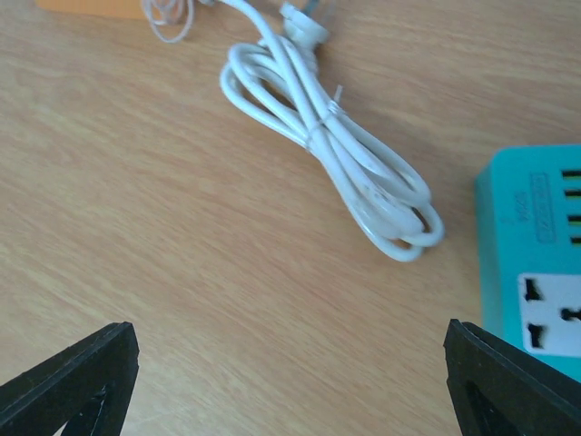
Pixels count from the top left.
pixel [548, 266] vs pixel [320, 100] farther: pixel [320, 100]
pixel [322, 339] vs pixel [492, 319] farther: pixel [322, 339]
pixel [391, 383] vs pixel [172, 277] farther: pixel [172, 277]
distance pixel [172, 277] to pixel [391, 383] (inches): 5.7
